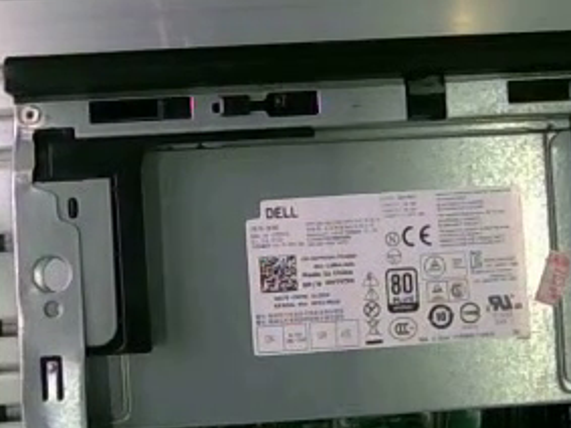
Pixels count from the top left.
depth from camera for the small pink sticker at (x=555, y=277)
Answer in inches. 9
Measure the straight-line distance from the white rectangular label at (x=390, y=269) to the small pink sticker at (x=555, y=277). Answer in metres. 0.05
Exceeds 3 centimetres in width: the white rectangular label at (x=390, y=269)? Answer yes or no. yes
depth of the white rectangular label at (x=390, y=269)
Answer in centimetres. 22
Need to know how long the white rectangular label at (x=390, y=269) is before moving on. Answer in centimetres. 8
